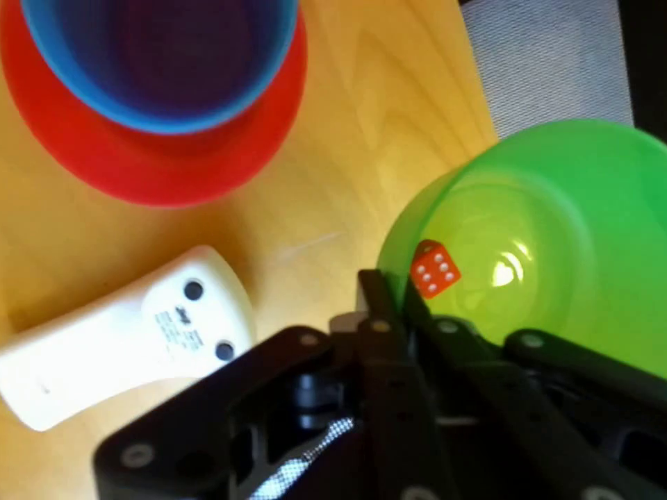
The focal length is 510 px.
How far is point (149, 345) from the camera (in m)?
0.25
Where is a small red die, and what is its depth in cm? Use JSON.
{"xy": [434, 269], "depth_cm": 19.6}
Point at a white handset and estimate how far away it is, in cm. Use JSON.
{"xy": [140, 339], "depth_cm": 24.8}
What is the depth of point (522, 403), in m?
0.09
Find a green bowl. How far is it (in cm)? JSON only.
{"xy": [625, 228], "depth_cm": 19.1}
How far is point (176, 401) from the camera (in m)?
0.10
